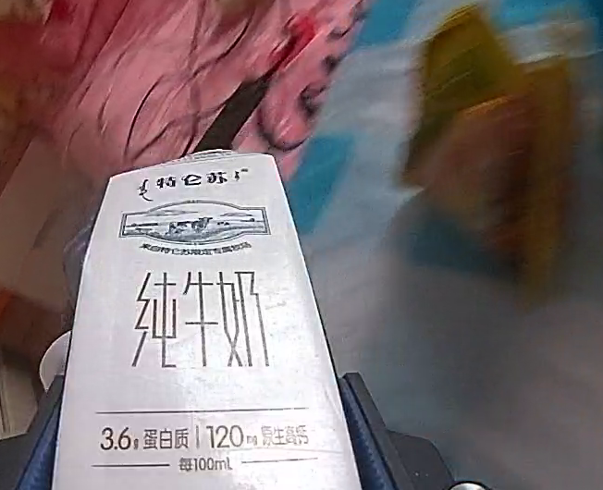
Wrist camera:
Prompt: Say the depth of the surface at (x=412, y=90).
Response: Approx. 25.7 centimetres

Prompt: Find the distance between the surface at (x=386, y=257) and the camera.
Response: Approx. 22.3 centimetres

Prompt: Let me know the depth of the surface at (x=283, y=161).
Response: Approx. 48.6 centimetres

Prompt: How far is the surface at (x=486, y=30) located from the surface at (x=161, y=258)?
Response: Approx. 12.8 centimetres

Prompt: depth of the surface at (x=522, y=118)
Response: Approx. 14.8 centimetres

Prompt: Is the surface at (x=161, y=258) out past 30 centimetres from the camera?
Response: No

